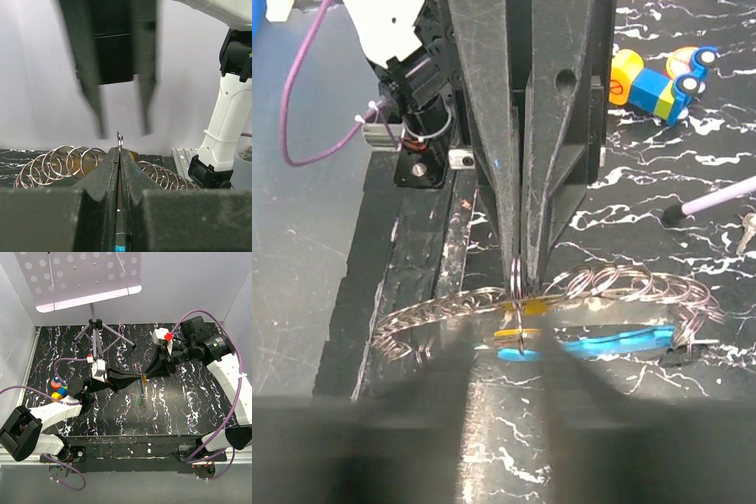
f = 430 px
Along the camera's viewing axis, the yellow-orange key seen at (534, 305) is 0.16 m out.
The TCP must translate sideways to align with the yellow-orange key seen at (534, 305), by 0.01 m to the right.
